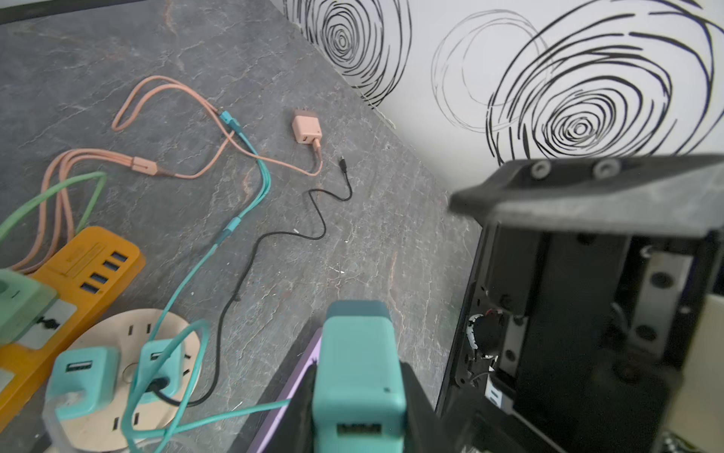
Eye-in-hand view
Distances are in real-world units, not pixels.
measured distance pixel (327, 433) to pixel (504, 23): 57.6 centimeters.
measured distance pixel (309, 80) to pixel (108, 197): 37.1 centimeters.
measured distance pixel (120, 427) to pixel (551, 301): 31.5 centimeters.
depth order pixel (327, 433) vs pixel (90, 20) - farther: Pixel (90, 20).
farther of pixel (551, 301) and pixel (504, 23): Pixel (504, 23).
